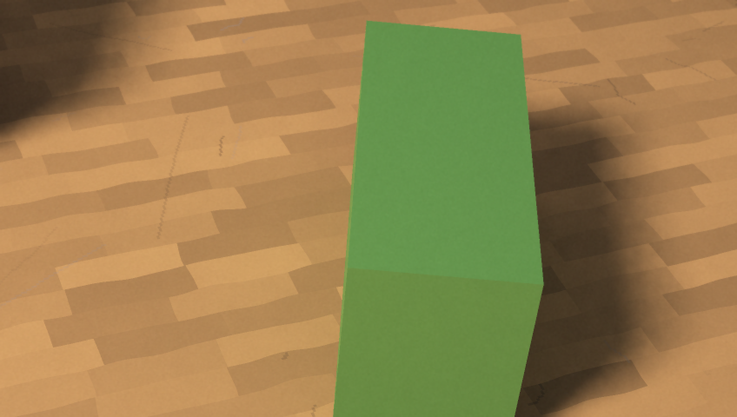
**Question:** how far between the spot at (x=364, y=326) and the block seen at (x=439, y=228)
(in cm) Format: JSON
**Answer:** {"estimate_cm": 2.7}

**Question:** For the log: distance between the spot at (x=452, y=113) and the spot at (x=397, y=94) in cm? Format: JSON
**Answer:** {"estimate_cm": 1.5}

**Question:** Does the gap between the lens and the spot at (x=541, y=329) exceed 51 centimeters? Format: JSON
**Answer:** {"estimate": false}

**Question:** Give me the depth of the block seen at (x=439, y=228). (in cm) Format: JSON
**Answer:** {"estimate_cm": 30.0}

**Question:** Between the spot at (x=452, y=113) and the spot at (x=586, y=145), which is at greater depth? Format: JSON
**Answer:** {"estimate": "spot at (x=586, y=145)"}

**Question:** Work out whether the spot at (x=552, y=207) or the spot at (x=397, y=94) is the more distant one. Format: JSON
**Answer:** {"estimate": "spot at (x=552, y=207)"}

